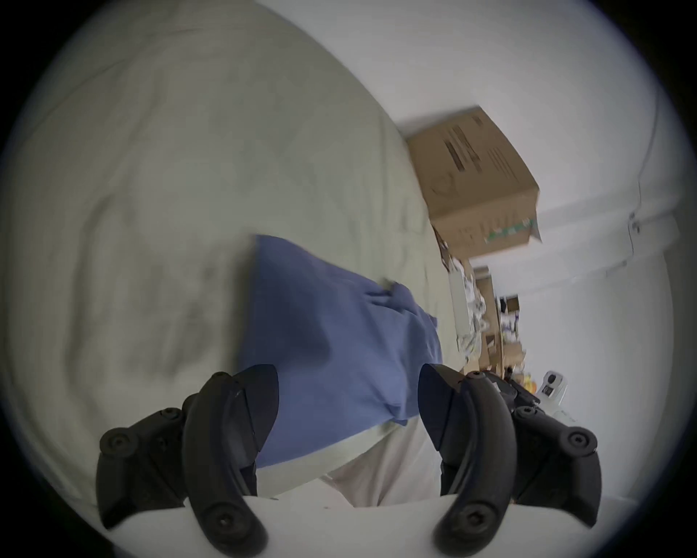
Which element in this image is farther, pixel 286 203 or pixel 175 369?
pixel 286 203

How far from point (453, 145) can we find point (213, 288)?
43.43 inches

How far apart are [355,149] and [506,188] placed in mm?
661

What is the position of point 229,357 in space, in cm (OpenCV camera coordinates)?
(-8.0, 5.2, 11.8)

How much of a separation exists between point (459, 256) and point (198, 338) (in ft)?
4.042

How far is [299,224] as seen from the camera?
0.646ft

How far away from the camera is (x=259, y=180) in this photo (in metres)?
0.165

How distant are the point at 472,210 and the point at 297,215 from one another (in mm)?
773

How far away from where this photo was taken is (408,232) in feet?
1.563

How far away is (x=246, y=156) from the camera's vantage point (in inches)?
6.17

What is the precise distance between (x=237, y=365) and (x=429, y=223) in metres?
0.808

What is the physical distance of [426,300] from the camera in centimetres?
47.9

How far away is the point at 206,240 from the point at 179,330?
2.51 inches

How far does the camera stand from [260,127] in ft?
0.573

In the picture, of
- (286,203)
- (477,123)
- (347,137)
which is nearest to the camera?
(286,203)

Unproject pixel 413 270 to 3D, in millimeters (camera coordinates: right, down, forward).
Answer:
(141, -22, 437)

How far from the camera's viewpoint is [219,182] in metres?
0.132

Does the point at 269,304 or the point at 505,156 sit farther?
the point at 505,156

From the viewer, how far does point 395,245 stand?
0.384m

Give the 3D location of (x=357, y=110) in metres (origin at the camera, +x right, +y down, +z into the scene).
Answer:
(0.023, -0.469, 0.445)

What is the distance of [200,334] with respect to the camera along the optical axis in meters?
0.105

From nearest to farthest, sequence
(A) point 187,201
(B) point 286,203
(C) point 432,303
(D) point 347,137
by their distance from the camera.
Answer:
(A) point 187,201, (B) point 286,203, (D) point 347,137, (C) point 432,303

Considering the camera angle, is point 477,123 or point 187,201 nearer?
point 187,201
